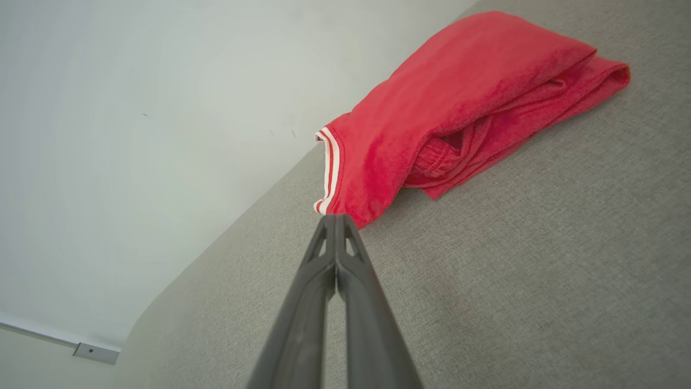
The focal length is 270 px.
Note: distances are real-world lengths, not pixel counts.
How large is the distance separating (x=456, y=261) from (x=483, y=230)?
26 mm

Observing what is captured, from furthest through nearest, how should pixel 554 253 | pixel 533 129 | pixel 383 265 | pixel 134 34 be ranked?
pixel 134 34, pixel 383 265, pixel 533 129, pixel 554 253

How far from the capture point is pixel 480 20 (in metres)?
0.215

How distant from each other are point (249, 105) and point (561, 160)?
0.526 meters

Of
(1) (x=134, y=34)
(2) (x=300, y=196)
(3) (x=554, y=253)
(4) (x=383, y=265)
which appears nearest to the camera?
(3) (x=554, y=253)

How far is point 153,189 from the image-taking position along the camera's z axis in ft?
1.992

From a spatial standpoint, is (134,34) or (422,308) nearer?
(422,308)

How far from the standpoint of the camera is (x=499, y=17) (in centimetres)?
20.7

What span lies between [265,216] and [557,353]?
34.7 cm

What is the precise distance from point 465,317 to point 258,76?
525mm

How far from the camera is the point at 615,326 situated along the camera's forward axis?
0.110m

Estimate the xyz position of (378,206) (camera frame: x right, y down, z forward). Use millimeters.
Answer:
(24, 9, 191)

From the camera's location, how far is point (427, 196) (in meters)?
0.210

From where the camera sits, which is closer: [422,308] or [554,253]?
[554,253]

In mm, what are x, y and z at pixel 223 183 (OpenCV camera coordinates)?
(-288, -24, 628)

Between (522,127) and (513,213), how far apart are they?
0.186 ft

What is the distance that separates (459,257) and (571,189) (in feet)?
0.244

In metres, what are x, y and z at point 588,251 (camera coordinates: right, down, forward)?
(0.123, 0.029, 0.130)

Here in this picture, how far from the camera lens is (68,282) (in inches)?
28.07

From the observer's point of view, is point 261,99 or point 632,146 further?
point 261,99

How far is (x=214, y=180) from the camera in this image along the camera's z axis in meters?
0.620

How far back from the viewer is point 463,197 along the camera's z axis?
0.623 feet

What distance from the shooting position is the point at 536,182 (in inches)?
6.44
